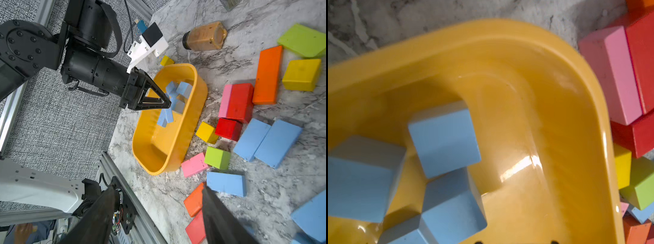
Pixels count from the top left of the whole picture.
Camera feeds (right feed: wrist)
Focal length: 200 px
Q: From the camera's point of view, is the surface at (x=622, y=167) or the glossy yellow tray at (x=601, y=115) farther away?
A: the surface at (x=622, y=167)
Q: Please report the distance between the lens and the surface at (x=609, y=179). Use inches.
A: 3.6 in
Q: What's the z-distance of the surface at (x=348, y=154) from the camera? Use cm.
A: 10.3 cm
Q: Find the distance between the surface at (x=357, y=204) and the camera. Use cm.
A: 10.3 cm
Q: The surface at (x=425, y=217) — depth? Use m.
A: 0.112 m
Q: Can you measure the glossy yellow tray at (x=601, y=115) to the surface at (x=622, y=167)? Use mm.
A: 84 mm
